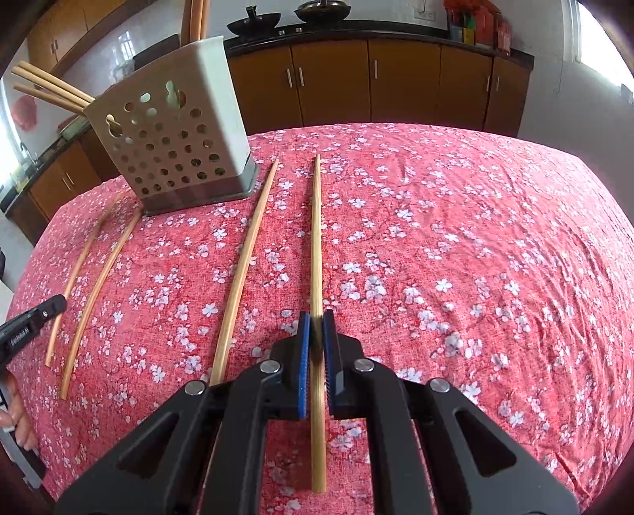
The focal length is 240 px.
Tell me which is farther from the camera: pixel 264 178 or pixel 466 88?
pixel 466 88

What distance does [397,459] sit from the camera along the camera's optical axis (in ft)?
0.13

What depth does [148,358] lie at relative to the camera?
0.400ft

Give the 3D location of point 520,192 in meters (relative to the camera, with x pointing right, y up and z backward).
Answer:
(0.214, 0.069, -0.185)

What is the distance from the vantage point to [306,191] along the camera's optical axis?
0.665ft

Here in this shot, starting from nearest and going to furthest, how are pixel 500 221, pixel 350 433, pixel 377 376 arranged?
pixel 377 376
pixel 350 433
pixel 500 221

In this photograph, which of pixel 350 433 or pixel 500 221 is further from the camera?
pixel 500 221

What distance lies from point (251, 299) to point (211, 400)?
0.277 feet

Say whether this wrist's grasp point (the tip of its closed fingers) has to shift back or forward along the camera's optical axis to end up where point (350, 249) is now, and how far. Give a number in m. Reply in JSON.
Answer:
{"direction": "forward", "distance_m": 0.030}

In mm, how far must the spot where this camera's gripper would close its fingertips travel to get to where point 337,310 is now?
14

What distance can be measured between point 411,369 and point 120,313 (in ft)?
0.68

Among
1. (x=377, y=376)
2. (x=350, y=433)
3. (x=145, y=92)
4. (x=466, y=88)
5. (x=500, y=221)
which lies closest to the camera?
(x=377, y=376)

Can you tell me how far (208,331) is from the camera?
133 mm

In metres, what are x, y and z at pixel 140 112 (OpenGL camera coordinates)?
(-0.136, 0.112, -0.126)

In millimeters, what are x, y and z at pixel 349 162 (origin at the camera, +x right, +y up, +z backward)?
(32, 94, -227)

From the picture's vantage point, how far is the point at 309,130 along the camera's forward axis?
282 millimetres

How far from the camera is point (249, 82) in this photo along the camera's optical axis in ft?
3.16

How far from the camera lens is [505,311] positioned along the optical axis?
11.6cm

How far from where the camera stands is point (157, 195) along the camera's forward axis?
200mm

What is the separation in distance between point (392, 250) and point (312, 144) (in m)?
0.17

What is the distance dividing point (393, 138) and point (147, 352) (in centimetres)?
31.7

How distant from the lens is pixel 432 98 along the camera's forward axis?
1054mm

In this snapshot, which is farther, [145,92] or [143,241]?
[143,241]

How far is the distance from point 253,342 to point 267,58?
1268 millimetres

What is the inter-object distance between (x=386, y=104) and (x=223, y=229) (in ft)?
4.29

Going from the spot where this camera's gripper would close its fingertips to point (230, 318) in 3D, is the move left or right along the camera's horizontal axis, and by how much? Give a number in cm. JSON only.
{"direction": "left", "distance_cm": 5.0}

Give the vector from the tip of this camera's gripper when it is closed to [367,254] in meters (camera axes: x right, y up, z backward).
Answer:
(0.032, 0.038, -0.027)
